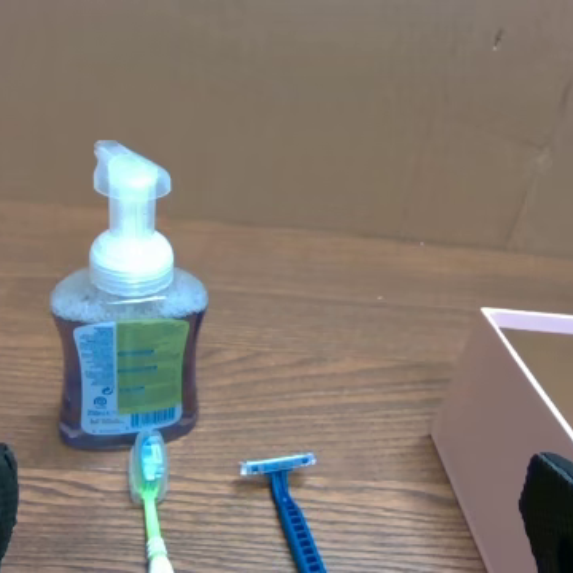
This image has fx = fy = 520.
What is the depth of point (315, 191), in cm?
60.0
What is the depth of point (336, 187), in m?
0.600
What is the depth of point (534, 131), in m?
0.586
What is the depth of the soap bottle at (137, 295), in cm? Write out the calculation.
Actual size: about 7.8 cm
Endpoints: (51, 295), (206, 295)
Apparent size = 206 - 51 = 155 px
Depth = focal length * actual size / apparent size = 520 * 7.8 / 155 = 26.2 cm
